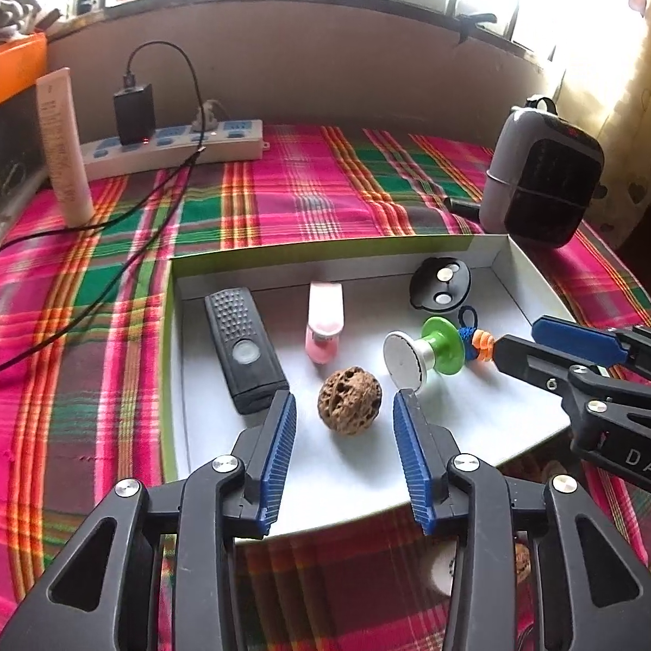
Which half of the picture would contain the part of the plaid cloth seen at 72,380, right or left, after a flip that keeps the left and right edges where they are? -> left
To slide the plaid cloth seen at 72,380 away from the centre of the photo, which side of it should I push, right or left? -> right
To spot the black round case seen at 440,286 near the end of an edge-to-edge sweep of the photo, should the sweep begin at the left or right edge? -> left
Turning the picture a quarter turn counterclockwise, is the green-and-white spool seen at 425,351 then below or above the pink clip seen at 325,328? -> above
